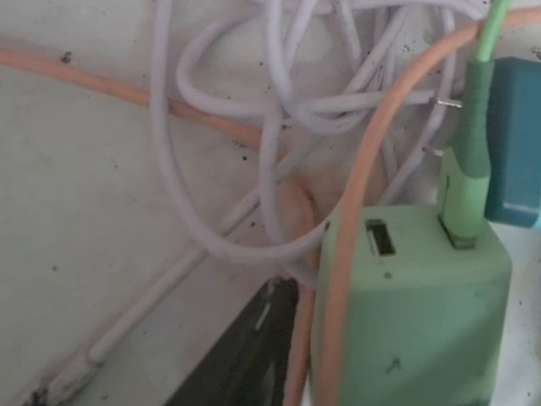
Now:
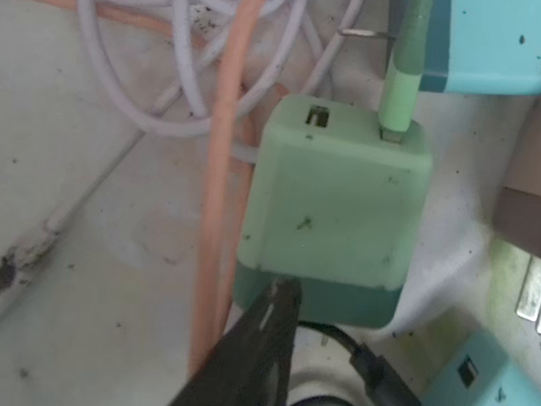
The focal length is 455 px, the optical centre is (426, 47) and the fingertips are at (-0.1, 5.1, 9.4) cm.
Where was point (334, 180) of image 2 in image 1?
[415, 317]
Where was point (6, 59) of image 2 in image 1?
[61, 152]
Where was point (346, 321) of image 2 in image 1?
out of view
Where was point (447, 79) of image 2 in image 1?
[538, 217]
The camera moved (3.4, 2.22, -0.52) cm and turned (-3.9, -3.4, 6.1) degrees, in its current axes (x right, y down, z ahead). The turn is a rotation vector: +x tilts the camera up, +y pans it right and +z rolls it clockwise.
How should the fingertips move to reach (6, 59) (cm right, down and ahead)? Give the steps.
In image 1: (61, 152)
Lens distortion: small
With the camera's turn undone = (61, 152) rotated by (3.9, 3.4, -6.1) degrees = (119, 151)
Disparity in x = 119 − 6 = 113 px
Pixels from centre = 119 − 426 = -307 px
Depth = (focal length × move right − pixels from centre × move ahead) ÷ disparity = (455 × 3.4 − (-307) × (-0.52)) ÷ 113 = (1547 − 159.64) ÷ 113 = 1387.36 ÷ 113 = 12.3 cm
Right of the camera = (x − centre x) × depth ÷ focal length = (6 − 426) × 12.3 ÷ 455 = -11.4 cm
Down from the camera = (y − centre y) × depth ÷ focal length = (59 − 47) × 12.3 ÷ 455 = 0.3 cm
From the fingertips = (right, down, depth) − fingertips = (-11.4, 0.3, 12.3) − (-0.1, 5.1, 9.4) = (-11.3, -4.8, 2.9) cm
Is that point where the fingertips would close? no
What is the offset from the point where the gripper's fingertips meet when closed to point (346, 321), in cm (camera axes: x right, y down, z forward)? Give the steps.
In image 1: out of view, so can't triangulate
Depth ≈ 10.6 cm
Right of the camera ≈ -1.9 cm
Down from the camera ≈ 6.0 cm
From the fingertips = (right, down, depth) − fingertips = (-1.9, 6.0, 10.6) − (-0.1, 5.1, 9.4) = (-1.8, 0.9, 1.2) cm
Is that point where the fingertips would close? maybe
